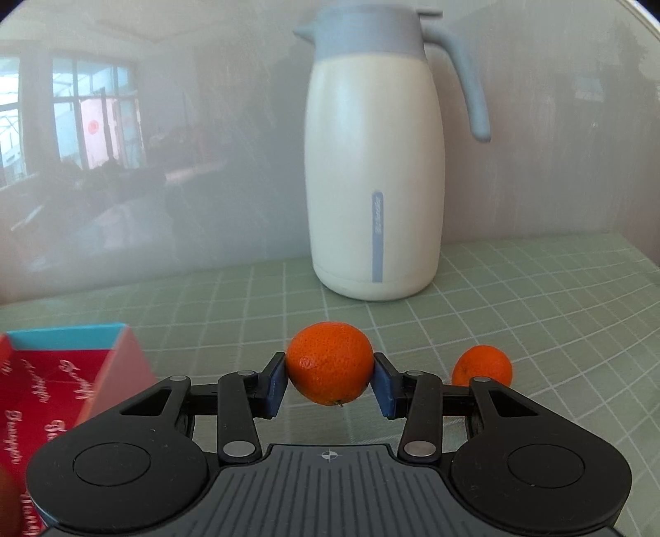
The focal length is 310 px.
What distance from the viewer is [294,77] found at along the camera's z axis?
28.0cm

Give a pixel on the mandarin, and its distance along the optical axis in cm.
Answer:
[329, 362], 11.8 cm

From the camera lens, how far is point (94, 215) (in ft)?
1.049

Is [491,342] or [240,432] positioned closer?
[240,432]

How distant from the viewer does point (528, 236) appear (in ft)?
1.251

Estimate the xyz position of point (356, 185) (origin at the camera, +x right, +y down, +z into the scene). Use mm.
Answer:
(21, -77, 227)

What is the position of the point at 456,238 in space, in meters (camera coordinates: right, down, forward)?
(0.171, -0.063, 0.389)

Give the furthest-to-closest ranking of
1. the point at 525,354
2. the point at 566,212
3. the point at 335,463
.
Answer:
the point at 566,212 > the point at 525,354 > the point at 335,463

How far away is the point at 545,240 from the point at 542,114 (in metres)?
0.186

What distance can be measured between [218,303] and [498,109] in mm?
409

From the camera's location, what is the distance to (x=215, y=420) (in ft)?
0.572

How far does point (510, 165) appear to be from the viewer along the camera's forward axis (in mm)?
342

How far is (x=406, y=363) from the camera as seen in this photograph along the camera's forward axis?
210mm

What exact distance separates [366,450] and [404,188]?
0.205 m

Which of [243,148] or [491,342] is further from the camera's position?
[243,148]

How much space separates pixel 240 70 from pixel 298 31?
96 millimetres

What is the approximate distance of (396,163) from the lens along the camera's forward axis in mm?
217

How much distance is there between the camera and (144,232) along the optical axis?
1.124 ft
